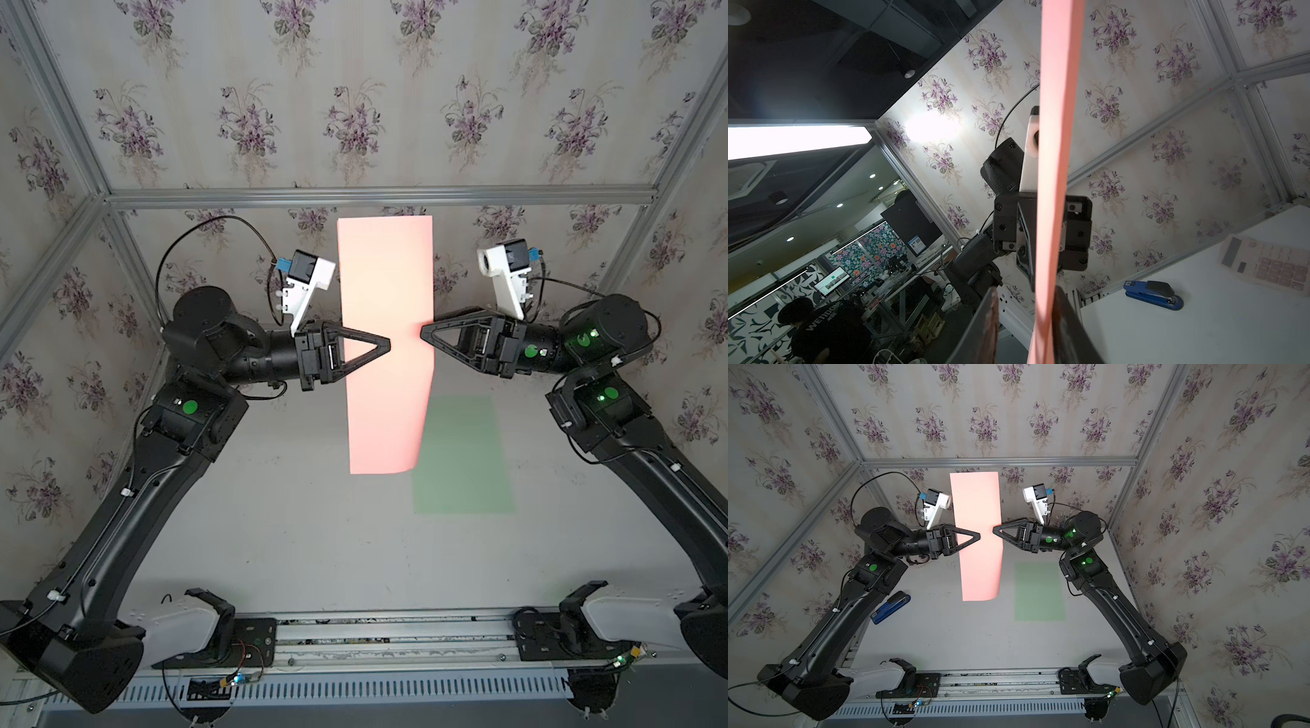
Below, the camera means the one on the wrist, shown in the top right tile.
How far sideways must you move the gripper to be aligned with the paper at pixel (1055, 125)? Answer in a sentence. To be in line with the paper at pixel (1055, 125), the fingertips should slide 9 mm right.
